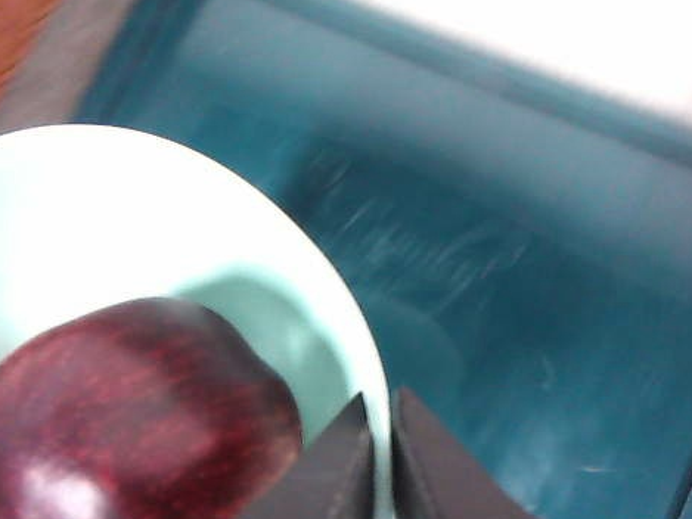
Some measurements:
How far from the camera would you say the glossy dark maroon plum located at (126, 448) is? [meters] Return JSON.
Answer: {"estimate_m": 0.119}
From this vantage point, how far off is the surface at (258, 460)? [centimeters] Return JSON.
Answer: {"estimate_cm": 12.9}
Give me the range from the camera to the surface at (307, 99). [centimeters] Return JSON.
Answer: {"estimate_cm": 25.1}
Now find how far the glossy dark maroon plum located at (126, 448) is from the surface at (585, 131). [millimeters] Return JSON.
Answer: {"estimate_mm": 180}
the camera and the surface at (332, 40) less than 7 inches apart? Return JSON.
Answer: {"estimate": false}
